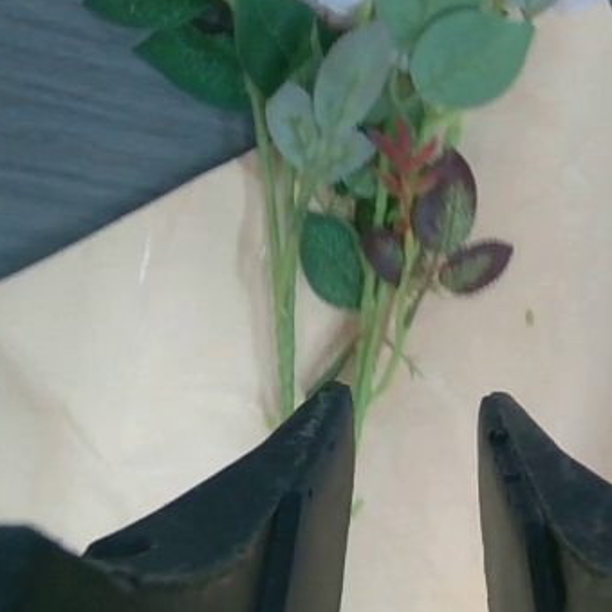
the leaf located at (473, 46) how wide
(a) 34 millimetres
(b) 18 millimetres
a

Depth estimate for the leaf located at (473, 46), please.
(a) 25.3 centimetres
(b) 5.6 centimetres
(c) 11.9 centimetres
a

